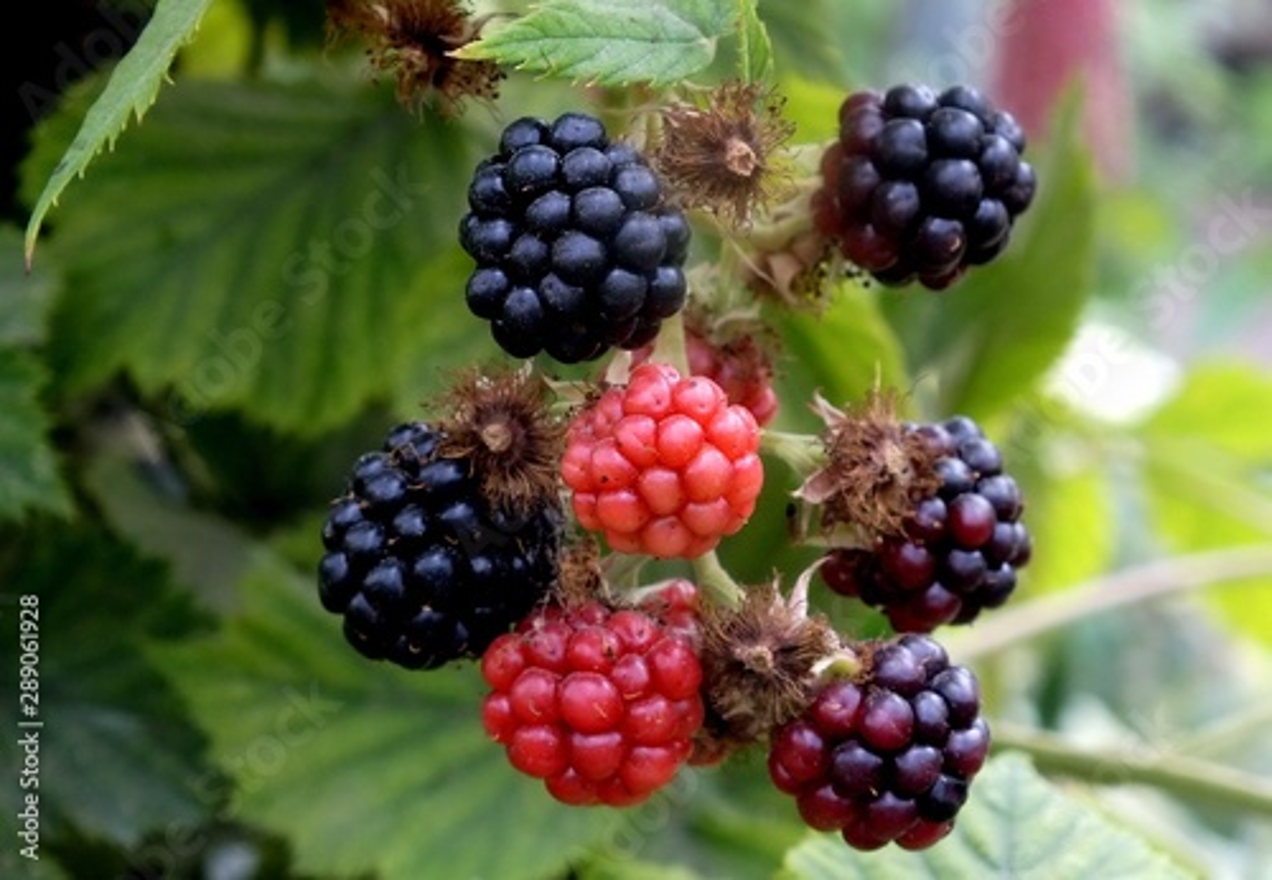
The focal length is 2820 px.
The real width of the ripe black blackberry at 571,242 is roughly 22mm.
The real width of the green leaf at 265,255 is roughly 46mm.
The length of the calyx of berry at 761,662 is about 17mm.
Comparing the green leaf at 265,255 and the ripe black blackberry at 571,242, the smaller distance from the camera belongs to the ripe black blackberry.
